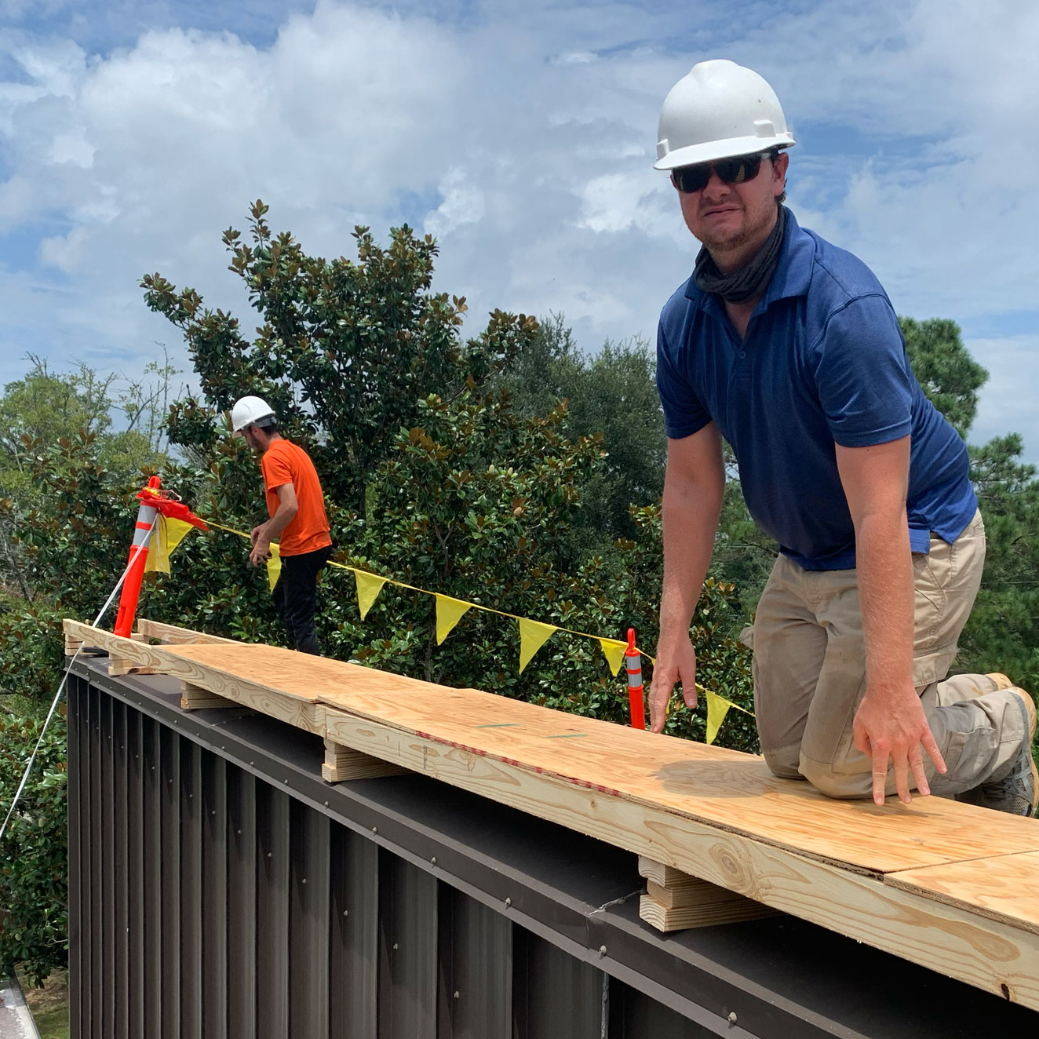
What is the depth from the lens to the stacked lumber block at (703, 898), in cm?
226.0
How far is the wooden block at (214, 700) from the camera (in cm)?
543.8
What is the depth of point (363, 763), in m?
3.859
